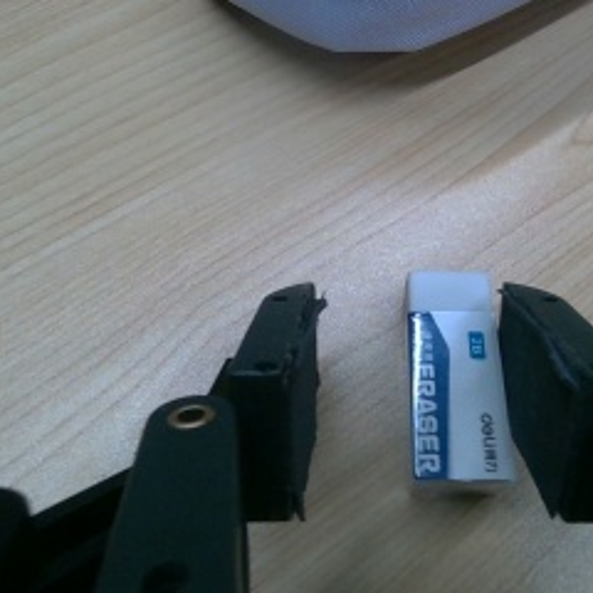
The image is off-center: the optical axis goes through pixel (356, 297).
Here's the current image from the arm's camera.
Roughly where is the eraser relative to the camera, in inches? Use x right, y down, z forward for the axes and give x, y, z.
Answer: (0.7, 0.6, 3.5)
